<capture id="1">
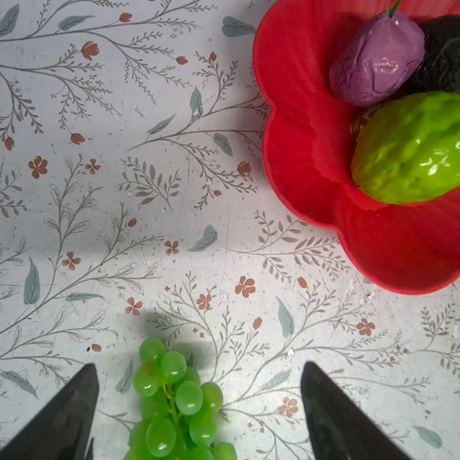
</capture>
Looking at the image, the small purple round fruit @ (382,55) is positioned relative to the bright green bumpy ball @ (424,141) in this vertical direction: up.
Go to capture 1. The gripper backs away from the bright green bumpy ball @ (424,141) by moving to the left.
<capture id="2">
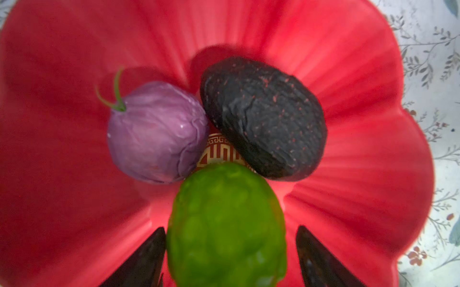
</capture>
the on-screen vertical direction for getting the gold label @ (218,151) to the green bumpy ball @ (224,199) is down
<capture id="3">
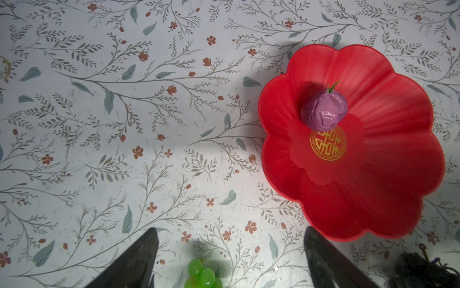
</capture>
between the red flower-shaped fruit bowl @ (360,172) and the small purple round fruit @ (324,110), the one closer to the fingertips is the small purple round fruit.
